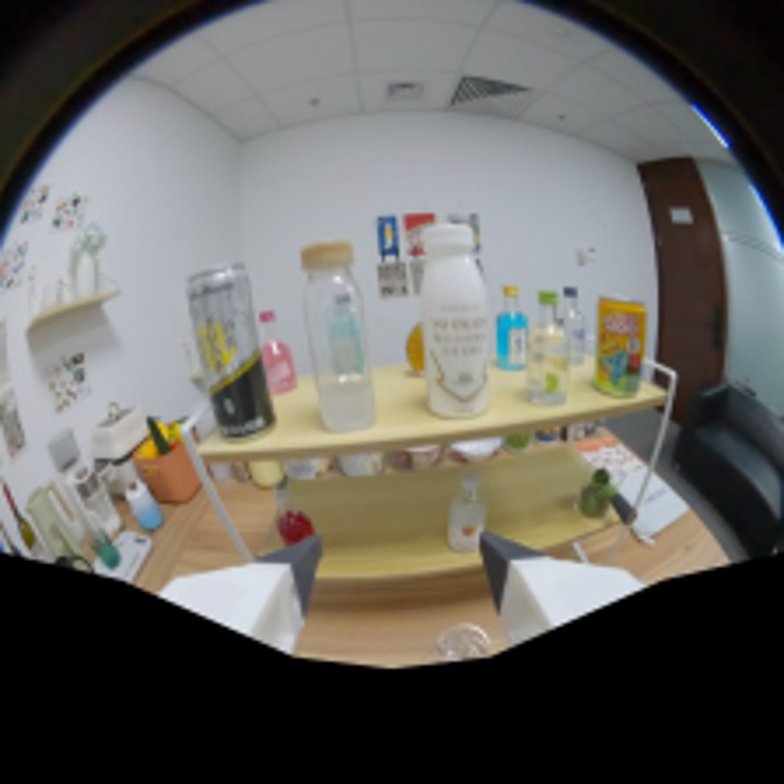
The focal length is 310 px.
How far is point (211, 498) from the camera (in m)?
0.240
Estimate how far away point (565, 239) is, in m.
1.820
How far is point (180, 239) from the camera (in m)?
1.073
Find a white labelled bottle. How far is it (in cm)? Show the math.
Position in the image: (456, 316)
Edges: (425, 320), (488, 320)
Size in the image = 488 - 425 = 63 px
True size ≈ 4.7 cm
Distance = focal length × true size / size in the image = 310 × 4.7 / 63 = 23.1 cm
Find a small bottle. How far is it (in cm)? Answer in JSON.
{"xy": [467, 512], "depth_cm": 28.2}
